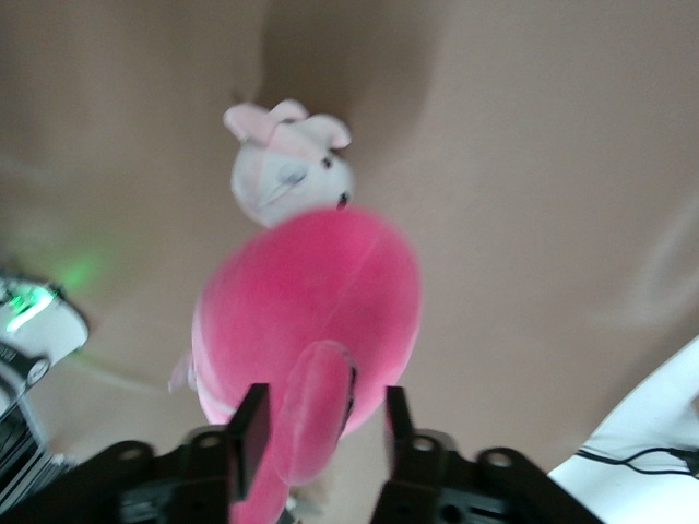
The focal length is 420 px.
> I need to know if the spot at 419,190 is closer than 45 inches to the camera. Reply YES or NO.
YES
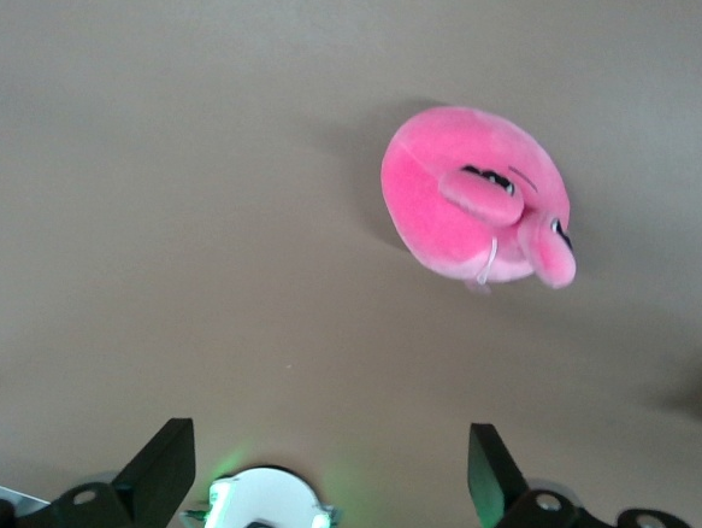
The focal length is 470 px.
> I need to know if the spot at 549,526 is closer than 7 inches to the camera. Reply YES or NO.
YES
